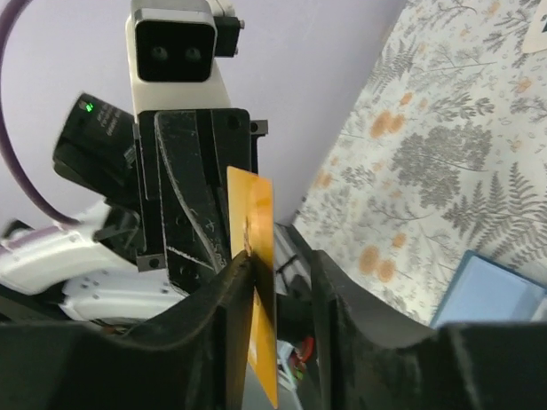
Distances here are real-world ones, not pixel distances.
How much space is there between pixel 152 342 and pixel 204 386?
1.2 centimetres

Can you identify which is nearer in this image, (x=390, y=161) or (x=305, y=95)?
(x=390, y=161)

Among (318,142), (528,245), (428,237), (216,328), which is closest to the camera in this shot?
(216,328)

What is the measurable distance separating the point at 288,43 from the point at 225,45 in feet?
1.777

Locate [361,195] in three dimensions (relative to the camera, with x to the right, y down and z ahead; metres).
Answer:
(0.129, -0.014, 0.559)

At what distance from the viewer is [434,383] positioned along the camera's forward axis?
0.039 meters

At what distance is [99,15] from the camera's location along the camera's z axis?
0.631m

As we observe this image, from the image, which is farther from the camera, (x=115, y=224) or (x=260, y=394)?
(x=260, y=394)

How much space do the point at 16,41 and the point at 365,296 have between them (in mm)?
731

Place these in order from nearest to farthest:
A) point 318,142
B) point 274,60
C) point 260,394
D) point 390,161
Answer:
point 390,161
point 260,394
point 274,60
point 318,142

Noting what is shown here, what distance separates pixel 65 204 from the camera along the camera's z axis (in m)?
0.720

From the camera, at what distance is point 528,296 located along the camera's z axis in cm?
27.9

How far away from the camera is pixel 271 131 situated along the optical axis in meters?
0.768

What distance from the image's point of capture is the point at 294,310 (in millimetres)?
526

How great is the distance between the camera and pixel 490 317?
299 millimetres

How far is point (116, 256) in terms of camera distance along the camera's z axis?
0.371m

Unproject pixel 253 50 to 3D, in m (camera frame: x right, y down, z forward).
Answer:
(-0.036, -0.284, 0.708)

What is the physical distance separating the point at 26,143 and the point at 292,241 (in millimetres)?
496

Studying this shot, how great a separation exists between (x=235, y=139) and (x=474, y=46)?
38.8cm

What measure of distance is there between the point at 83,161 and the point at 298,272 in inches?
16.87

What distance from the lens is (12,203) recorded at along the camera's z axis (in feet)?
2.299

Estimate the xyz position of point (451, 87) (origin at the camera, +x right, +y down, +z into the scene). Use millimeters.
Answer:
(219, -145, 466)

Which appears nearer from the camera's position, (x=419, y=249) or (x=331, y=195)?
(x=419, y=249)
